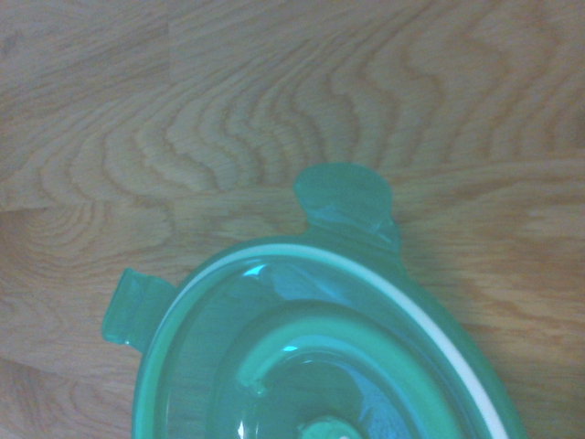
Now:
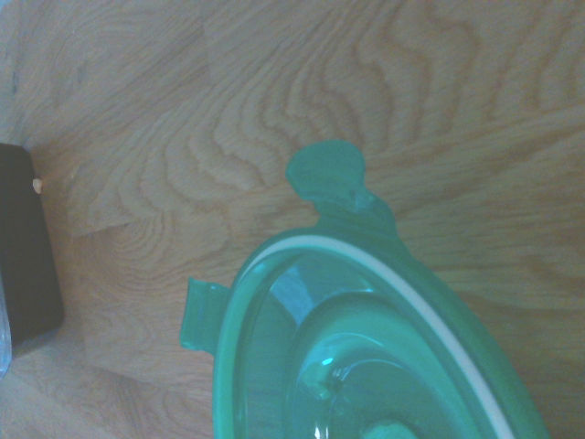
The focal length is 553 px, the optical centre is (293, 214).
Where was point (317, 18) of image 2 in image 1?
[293, 44]
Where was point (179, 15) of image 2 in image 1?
[141, 9]
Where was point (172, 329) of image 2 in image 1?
[90, 320]
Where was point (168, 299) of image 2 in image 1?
[90, 289]
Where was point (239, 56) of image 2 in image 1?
[206, 62]
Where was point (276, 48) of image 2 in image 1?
[247, 62]
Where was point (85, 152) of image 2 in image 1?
[3, 126]
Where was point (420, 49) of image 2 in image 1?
[391, 91]
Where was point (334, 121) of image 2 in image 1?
[299, 139]
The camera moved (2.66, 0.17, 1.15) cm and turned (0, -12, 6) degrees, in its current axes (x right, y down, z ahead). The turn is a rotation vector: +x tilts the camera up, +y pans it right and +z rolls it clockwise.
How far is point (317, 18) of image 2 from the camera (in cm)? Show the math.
Same point in image 1: (293, 44)
Lens distortion: small
Corrected for the turn = (293, 44) rotated by (0, 12, -6) degrees = (392, 36)
Disparity in x = 392 - 317 = 75 px
Pixels from centre = 392 - 293 = 99 px
Depth = (focal length × move right - pixels from centre × move ahead) / disparity = (553 × 2.66 - 99 × 1.15) / 75 = (1470.98 - 113.85) / 75 = 1357.13 / 75 = 18.1 cm
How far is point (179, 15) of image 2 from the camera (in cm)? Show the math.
Same point in image 1: (141, 9)
Lens distortion: small
Corrected for the turn = (141, 9) rotated by (0, 12, -6) degrees = (241, 27)
Disparity in x = 241 - 179 = 62 px
Pixels from centre = 241 - 293 = -52 px
Depth = (focal length × move right - pixels from centre × move ahead) / disparity = (553 × 2.66 - (-52) × 1.15) / 62 = (1470.98 - (-59.8)) / 62 = 1530.78 / 62 = 24.7 cm
